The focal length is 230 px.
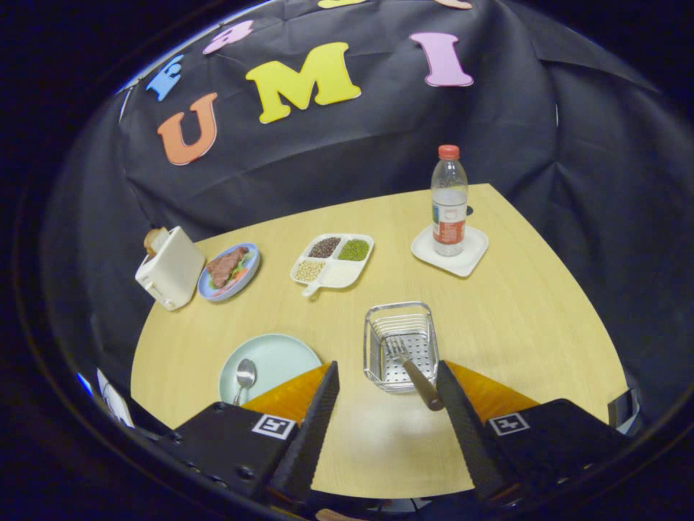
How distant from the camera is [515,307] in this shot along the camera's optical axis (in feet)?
0.894

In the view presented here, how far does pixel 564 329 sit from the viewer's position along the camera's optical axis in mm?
206

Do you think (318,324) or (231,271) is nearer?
(318,324)

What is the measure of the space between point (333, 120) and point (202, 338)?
2.558ft

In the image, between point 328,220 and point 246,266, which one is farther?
point 328,220

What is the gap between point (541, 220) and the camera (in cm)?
66.2

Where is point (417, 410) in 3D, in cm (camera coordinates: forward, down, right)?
(21.3, 20.7, 7.3)

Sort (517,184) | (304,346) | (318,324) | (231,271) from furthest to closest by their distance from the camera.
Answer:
(517,184) > (231,271) > (318,324) > (304,346)

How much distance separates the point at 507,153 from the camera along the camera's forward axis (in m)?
0.566

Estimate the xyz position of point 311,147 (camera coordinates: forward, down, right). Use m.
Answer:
(0.693, -0.429, -0.139)

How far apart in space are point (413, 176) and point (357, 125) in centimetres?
28.4

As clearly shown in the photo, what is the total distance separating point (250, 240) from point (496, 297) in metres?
0.681

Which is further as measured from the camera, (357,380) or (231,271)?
(231,271)

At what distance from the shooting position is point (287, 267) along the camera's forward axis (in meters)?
0.521

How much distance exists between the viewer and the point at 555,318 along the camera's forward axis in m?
0.227

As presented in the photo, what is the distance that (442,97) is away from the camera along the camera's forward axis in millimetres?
509

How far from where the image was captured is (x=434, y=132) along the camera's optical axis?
0.609m

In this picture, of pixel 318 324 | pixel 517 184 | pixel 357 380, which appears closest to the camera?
pixel 357 380

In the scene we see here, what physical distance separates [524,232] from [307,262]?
47.5 cm

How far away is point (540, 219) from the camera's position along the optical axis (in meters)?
0.663

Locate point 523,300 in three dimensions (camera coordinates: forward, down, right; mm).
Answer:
(275, 71, 264)

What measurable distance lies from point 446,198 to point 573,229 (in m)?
0.654

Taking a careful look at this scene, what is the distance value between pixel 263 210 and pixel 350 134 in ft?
1.490
